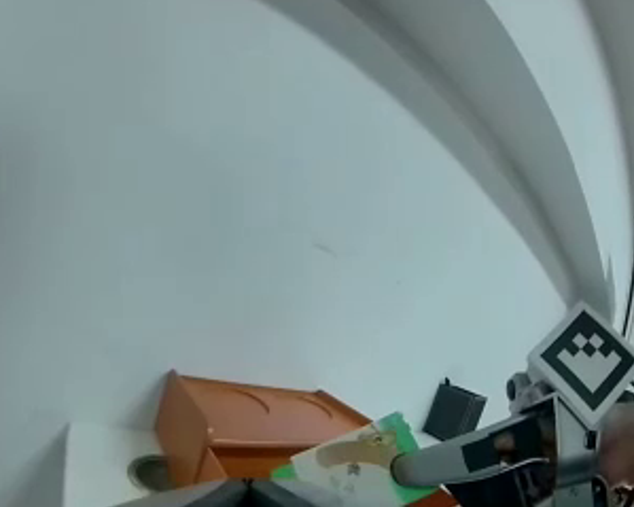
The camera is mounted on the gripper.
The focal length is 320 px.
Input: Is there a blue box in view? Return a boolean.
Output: False
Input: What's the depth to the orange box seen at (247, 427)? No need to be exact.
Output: The camera sees the orange box seen at (247, 427) at a depth of 32 centimeters.
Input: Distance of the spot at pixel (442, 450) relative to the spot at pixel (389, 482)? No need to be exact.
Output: As the crow flies, the spot at pixel (389, 482) to the spot at pixel (442, 450) is 5 centimeters.
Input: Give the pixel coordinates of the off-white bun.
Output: I can't answer that: there isn't an off-white bun in the photo.
